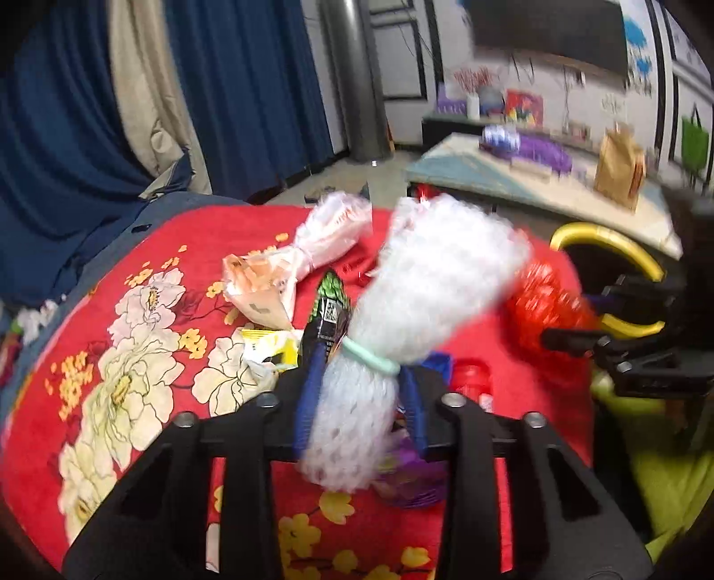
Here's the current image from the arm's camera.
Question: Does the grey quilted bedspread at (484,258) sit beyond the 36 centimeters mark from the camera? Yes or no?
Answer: Grey quilted bedspread not visible

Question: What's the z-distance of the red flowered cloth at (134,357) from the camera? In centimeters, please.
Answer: About 20.7 centimeters

